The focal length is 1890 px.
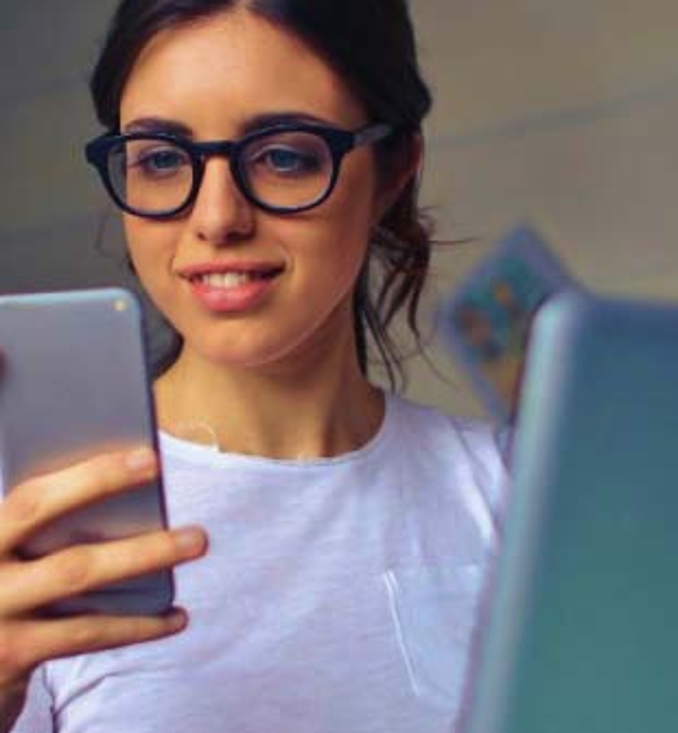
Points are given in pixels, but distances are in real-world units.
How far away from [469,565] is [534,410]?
0.82 metres

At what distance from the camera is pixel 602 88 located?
3057mm

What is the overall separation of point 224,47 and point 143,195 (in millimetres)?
132

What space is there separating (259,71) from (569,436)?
31.7 inches

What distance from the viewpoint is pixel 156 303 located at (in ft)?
4.72

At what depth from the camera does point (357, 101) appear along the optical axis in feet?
4.73

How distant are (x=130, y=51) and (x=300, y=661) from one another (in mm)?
489

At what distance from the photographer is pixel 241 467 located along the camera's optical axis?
4.69ft

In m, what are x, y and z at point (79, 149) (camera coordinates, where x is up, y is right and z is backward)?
(0.42, -0.50, -3.63)

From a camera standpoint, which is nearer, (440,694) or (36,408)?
(36,408)

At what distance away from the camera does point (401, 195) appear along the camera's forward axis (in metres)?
1.58

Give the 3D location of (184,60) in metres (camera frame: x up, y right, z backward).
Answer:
(0.23, -0.11, -1.40)

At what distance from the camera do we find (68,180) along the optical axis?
3633mm

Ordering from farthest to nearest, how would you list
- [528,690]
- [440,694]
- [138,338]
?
[440,694]
[138,338]
[528,690]

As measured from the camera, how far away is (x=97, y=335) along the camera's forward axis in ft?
2.99

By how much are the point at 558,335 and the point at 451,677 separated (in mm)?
764

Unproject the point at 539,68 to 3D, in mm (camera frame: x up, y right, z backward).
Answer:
(488, 326, -3125)

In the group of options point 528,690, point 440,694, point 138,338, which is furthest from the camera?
point 440,694

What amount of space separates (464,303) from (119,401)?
86.1 inches

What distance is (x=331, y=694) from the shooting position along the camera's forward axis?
133 centimetres

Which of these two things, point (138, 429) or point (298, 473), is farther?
point (298, 473)

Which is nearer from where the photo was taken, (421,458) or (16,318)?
(16,318)

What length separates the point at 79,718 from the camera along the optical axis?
1291 millimetres
